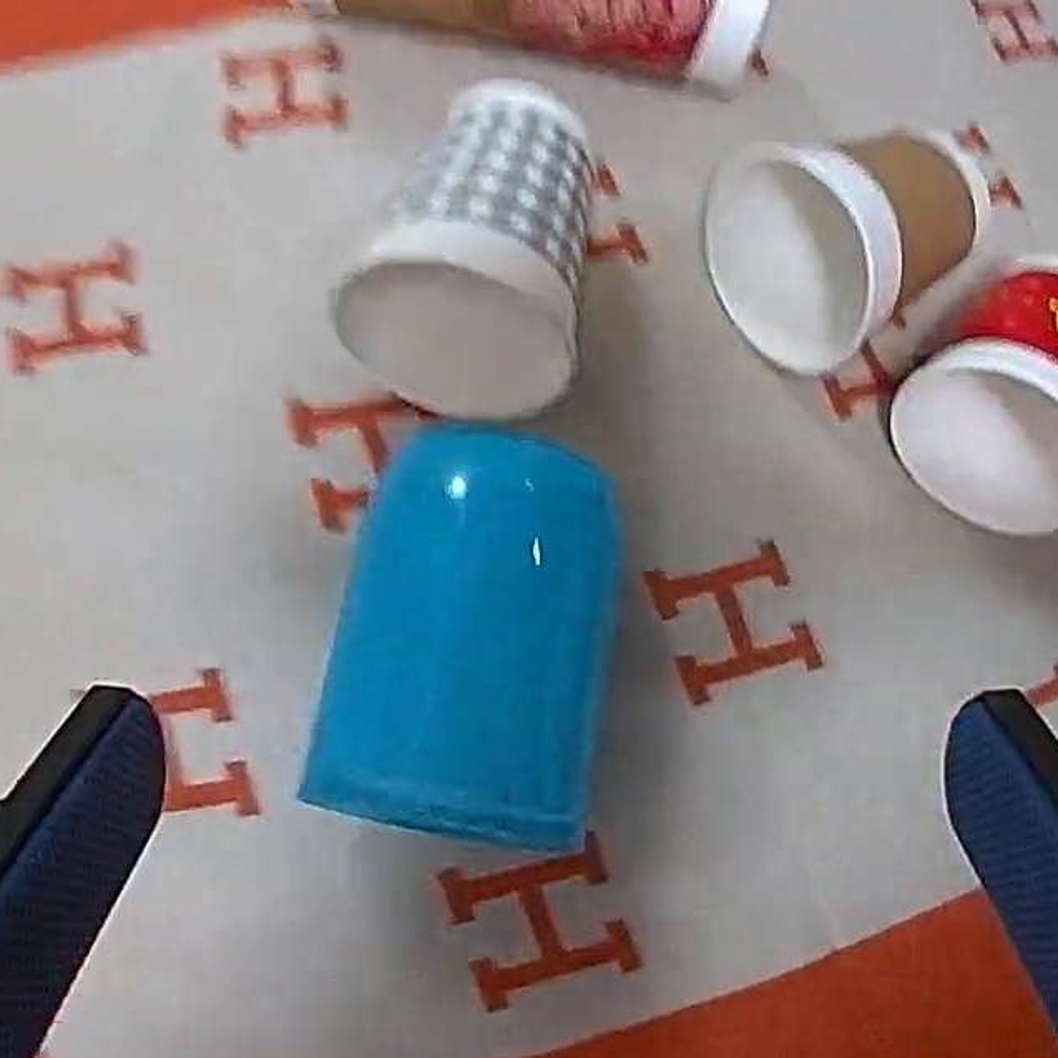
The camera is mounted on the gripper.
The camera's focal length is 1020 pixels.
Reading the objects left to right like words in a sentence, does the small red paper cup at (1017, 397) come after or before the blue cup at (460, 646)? after
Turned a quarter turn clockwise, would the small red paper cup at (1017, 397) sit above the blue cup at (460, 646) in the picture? no
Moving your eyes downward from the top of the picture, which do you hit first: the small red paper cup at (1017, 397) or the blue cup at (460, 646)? the small red paper cup
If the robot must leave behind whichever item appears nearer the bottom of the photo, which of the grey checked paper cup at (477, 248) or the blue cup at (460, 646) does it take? the grey checked paper cup
